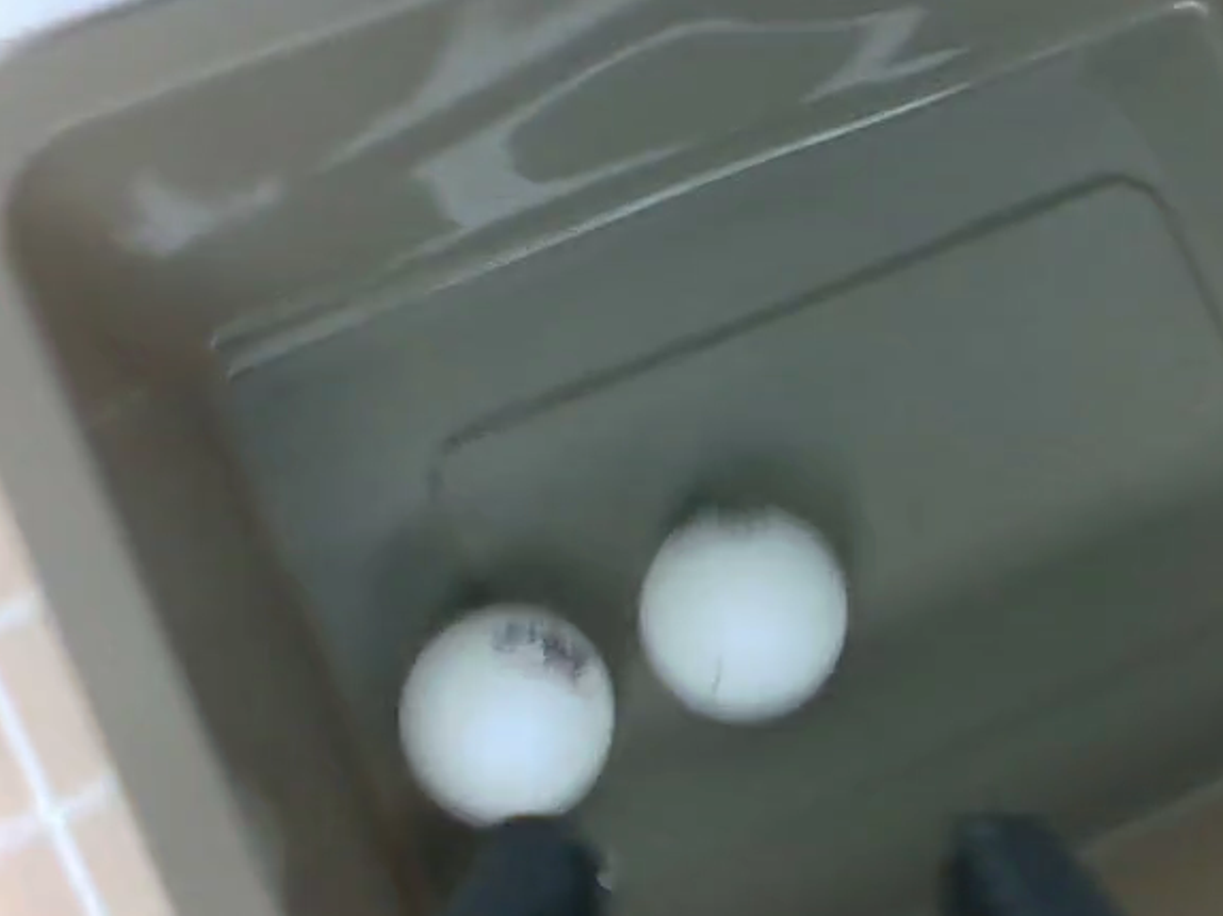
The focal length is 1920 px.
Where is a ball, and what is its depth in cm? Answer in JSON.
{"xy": [508, 699], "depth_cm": 33.6}
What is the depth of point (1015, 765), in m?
0.387
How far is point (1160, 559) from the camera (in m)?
0.400
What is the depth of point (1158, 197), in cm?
41.7
